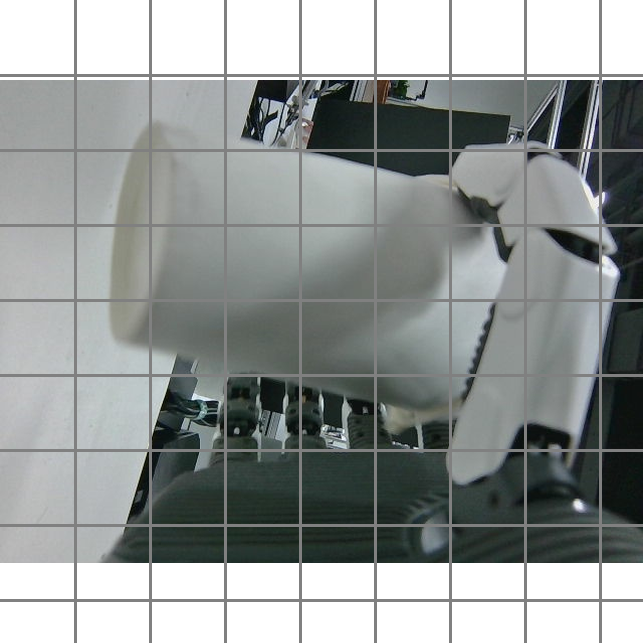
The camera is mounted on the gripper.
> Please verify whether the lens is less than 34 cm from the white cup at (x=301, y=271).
Yes.
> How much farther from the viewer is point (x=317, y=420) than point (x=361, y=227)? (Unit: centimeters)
2.8
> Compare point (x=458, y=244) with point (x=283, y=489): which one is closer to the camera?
point (x=283, y=489)
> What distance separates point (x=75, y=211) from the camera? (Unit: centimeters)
27.5
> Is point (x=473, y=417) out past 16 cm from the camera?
No.
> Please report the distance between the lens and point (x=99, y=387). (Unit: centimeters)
34.4
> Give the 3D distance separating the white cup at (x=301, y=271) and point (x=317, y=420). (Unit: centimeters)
5.8
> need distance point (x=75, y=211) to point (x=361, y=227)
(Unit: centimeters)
21.1
